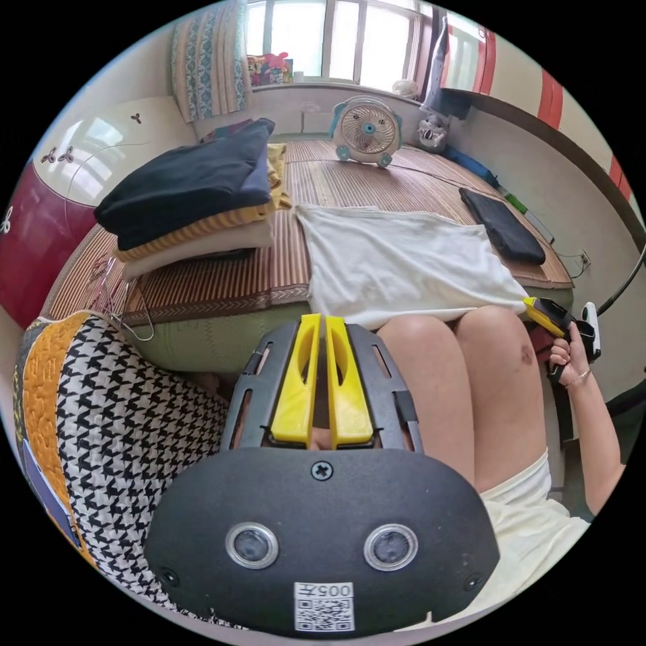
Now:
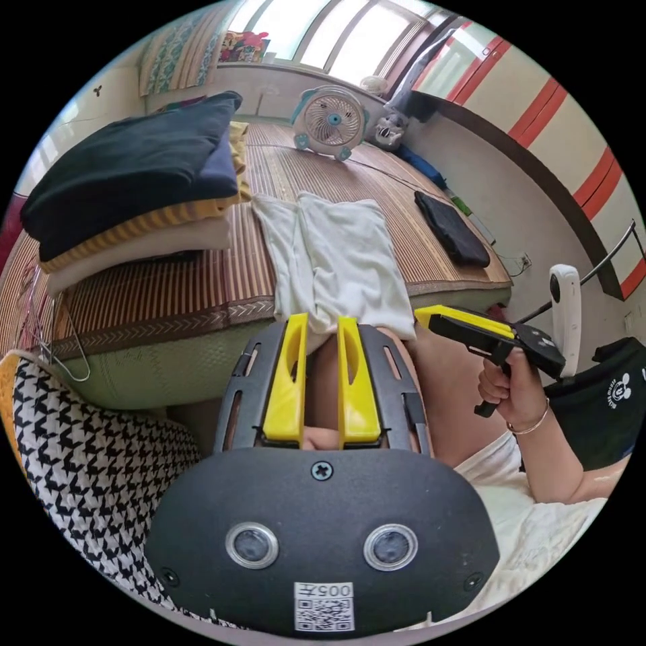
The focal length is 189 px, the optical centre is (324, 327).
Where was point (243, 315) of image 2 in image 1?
[283, 298]
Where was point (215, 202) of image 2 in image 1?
[256, 209]
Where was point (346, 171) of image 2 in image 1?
[388, 176]
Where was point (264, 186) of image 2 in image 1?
[308, 196]
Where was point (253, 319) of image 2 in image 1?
[290, 301]
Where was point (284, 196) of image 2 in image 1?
[326, 203]
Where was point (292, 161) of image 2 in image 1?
[335, 172]
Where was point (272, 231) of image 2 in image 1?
[312, 232]
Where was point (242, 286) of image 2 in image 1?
[284, 275]
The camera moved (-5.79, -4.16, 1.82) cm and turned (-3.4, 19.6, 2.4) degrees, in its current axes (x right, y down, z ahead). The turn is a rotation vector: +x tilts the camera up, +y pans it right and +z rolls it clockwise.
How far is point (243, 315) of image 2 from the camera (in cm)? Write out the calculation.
Same point in image 1: (283, 298)
Lens distortion: small
With the camera's turn undone = (283, 298) rotated by (3.4, -19.6, -2.4) degrees = (204, 284)
Disparity in x = 204 - 243 = -39 px
Pixels from centre = 204 - 324 = -120 px
Depth = (focal length · move right - pixels from centre · move ahead) / disparity = (189 · (-5.79) - (-120) · 1.82) / (-39) = (-1094.31 - (-218.4)) / (-39) = -875.91 / (-39) = 22.5 cm
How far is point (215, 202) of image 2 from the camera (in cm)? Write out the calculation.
Same point in image 1: (256, 209)
Lens distortion: too large to triangulate
Depth ≈ 14.1 cm
